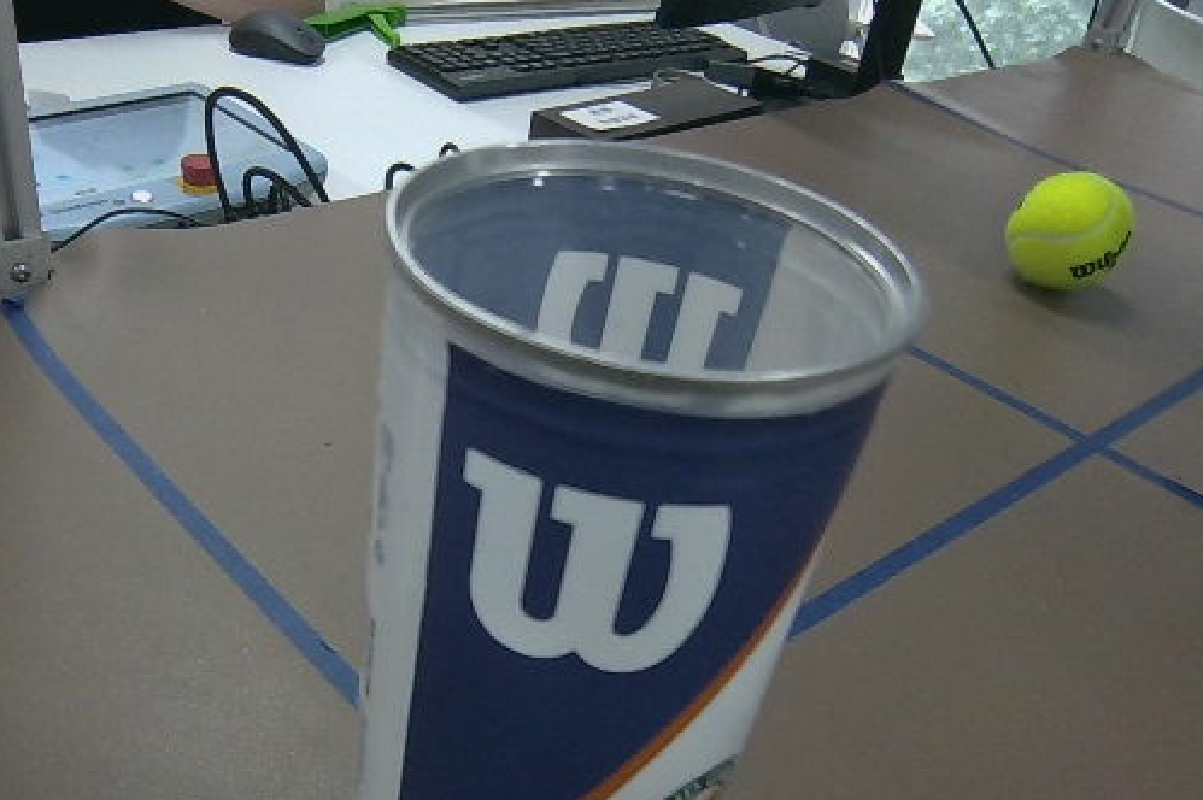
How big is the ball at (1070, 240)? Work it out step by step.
Real span ≈ 6.8 cm
Endpoints: (1070, 172), (1070, 287)
Span in the image = 287 - 172 = 115 px
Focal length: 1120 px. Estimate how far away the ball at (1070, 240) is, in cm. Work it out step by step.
Distance = focal length * real span / span in the image = 1120 * 6.8 / 115 = 66.2 cm
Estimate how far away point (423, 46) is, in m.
1.242
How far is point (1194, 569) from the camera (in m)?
0.474
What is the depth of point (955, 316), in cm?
64.3
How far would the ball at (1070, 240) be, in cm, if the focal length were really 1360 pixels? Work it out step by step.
Distance = focal length * real span / span in the image = 1360 * 6.8 / 115 = 80.4 cm
